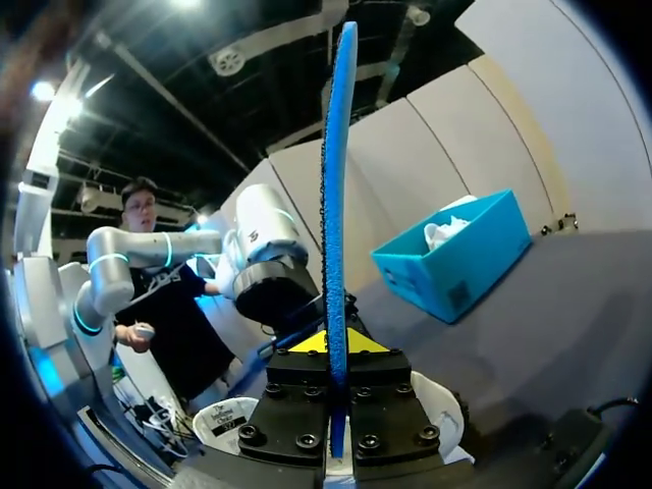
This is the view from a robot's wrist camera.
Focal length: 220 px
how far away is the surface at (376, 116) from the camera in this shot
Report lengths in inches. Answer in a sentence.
The surface at (376, 116) is at a depth of 69.7 inches.

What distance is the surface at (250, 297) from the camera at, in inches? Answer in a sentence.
From the lens, the surface at (250, 297) is about 7.3 inches away.

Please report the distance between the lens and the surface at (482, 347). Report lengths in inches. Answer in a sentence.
Measured from the camera, the surface at (482, 347) is 9.2 inches away.

